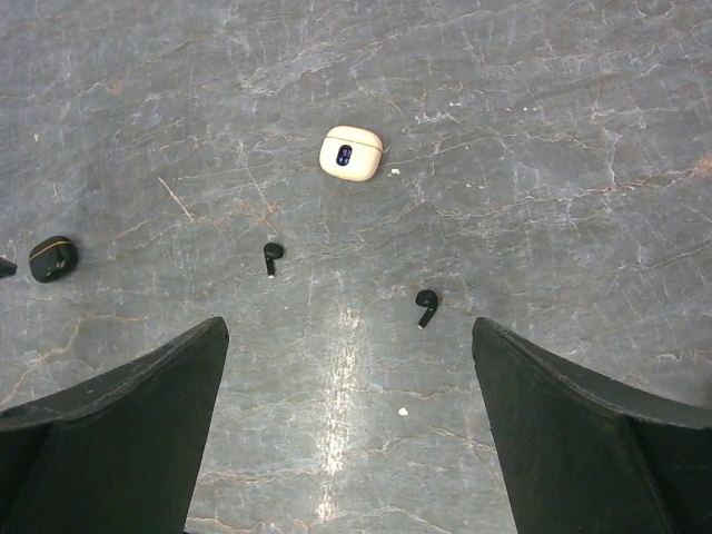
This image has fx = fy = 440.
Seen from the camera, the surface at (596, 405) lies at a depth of 76 mm.
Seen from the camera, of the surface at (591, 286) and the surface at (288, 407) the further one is the surface at (288, 407).
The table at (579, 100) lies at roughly 343 mm from the camera.
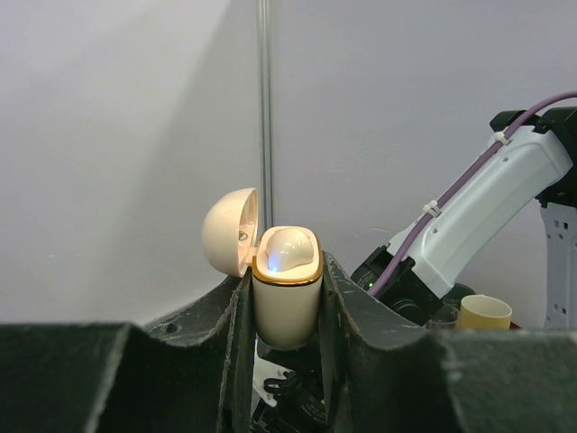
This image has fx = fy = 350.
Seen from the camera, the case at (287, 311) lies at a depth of 104 mm.
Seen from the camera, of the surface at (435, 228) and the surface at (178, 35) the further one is the surface at (178, 35).
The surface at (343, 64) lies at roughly 868 mm from the camera.
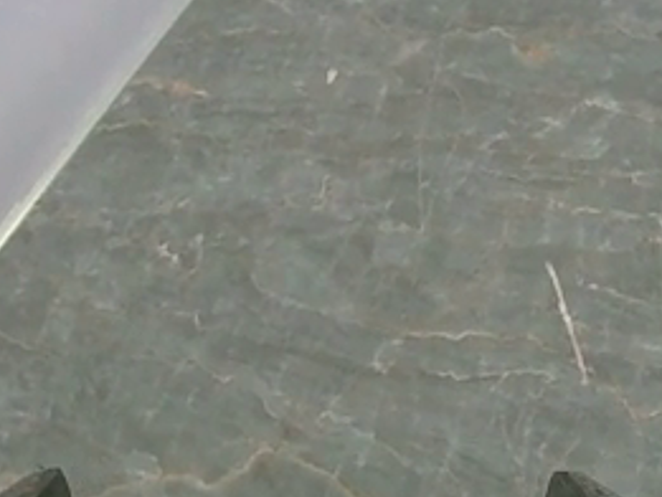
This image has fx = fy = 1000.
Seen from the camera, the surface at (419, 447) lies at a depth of 483 mm.
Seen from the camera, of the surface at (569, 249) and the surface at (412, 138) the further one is the surface at (412, 138).
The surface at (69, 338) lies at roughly 618 mm from the camera.
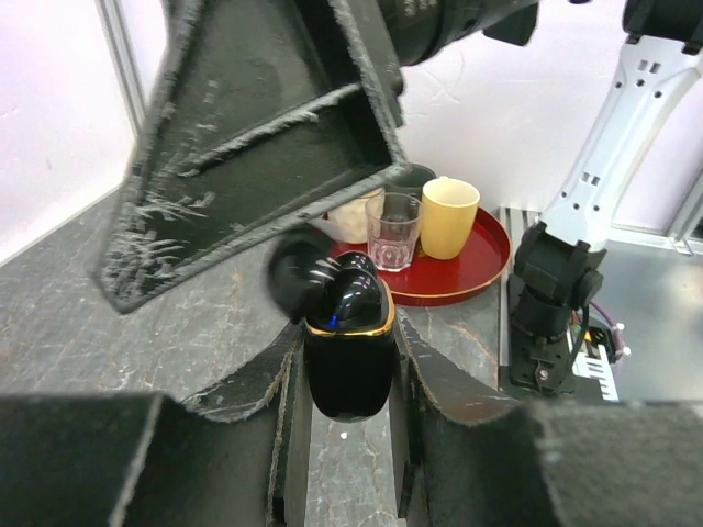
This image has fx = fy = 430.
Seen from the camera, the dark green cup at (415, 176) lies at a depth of 698 mm.
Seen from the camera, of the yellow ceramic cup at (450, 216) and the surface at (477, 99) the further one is the surface at (477, 99).
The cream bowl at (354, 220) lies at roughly 646 mm from the camera.
